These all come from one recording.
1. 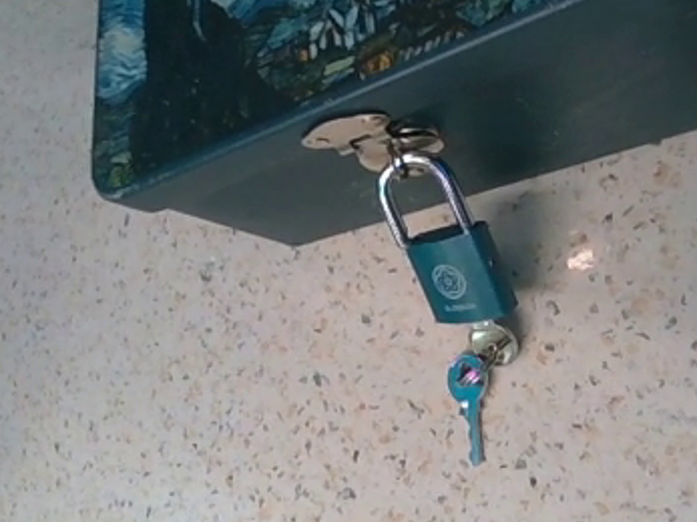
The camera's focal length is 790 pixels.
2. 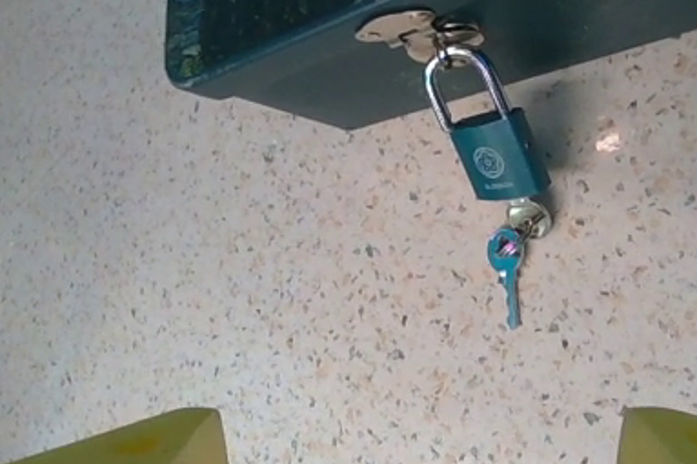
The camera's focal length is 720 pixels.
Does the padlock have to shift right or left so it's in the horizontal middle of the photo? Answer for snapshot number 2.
left
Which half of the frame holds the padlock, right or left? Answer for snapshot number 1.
right
